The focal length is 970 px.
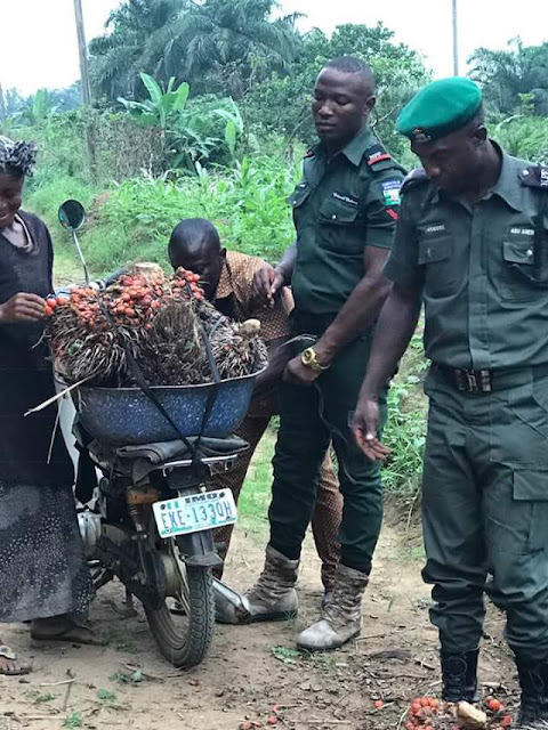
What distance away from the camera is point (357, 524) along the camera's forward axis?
3889 mm

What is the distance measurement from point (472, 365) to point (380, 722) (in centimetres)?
127

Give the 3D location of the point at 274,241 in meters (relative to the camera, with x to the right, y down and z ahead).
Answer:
(0.01, -1.20, 9.45)

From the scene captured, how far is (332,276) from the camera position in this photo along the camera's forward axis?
12.3ft

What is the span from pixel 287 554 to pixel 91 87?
3747 centimetres

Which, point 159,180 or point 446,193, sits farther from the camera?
point 159,180

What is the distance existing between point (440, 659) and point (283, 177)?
939cm

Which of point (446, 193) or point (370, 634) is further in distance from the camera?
point (370, 634)

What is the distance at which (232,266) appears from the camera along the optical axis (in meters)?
4.07

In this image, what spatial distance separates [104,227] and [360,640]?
9.95 m

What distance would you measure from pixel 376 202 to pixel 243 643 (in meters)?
1.82

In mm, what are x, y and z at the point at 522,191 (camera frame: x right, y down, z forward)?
(732, -513, 2867)

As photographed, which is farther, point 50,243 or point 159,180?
point 159,180

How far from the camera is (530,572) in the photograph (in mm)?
2889

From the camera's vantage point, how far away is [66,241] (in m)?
14.0

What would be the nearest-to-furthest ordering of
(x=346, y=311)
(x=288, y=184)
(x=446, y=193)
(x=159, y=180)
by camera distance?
(x=446, y=193) < (x=346, y=311) < (x=288, y=184) < (x=159, y=180)

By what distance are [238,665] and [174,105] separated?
14.2 meters

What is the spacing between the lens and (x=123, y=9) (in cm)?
3953

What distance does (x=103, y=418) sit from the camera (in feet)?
10.9

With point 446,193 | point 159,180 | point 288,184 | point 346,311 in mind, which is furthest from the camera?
point 159,180

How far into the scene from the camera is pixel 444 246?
296cm

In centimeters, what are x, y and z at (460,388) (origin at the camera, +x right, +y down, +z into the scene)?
(57, 7, 298)

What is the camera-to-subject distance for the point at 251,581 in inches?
184
